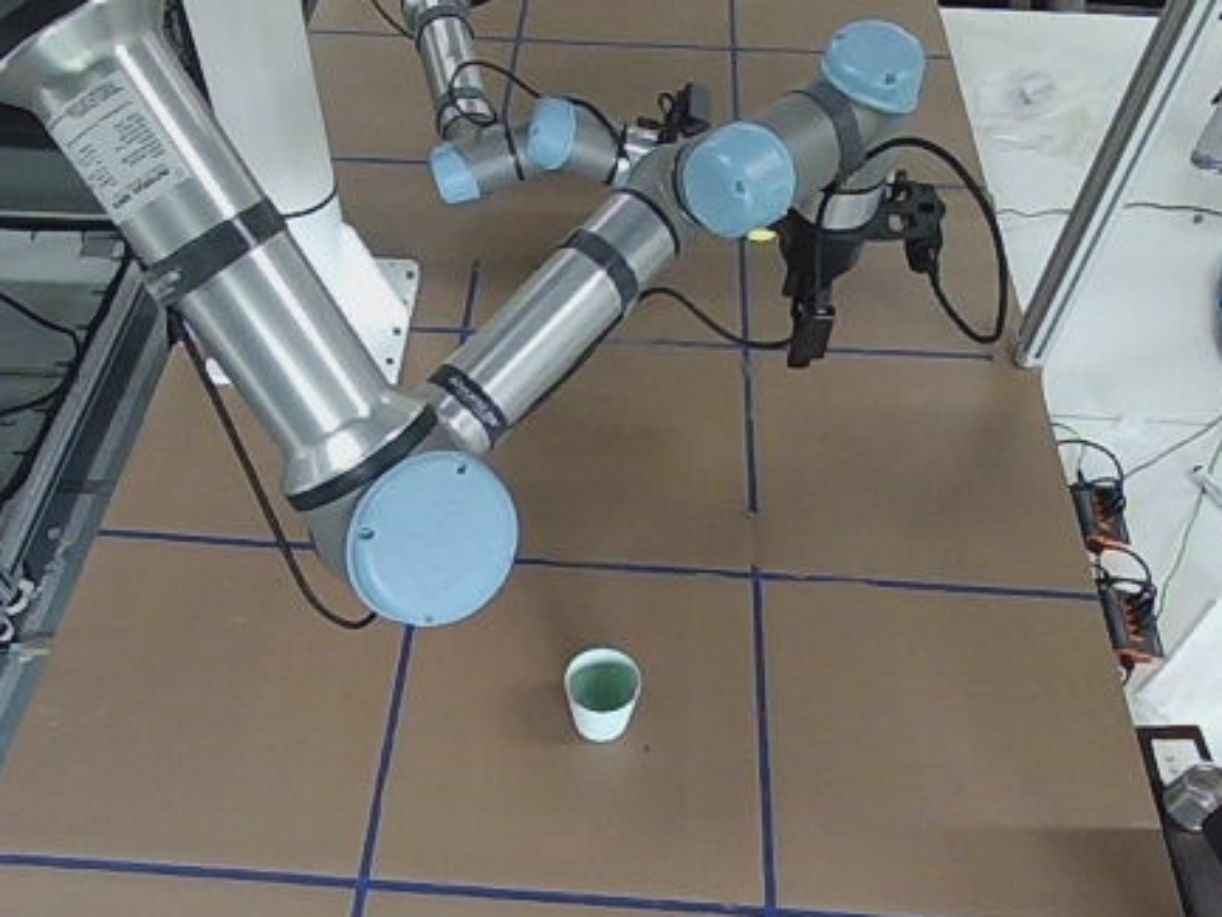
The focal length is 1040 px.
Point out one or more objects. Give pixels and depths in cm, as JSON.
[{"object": "small metal cup", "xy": [1195, 794], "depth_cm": 109.0}, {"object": "white folded paper", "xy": [1217, 672], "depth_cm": 126.4}, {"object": "orange black connector strip", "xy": [1102, 509], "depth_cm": 137.7}]
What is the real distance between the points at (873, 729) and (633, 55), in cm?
141.1
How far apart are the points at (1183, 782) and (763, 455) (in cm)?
59.9
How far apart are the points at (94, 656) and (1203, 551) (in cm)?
140.6
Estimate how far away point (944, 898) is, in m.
1.016
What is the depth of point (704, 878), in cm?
102.8
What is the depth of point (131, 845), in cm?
104.8
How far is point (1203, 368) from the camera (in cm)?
159.6
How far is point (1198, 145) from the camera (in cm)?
189.2
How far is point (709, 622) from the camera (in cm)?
120.1
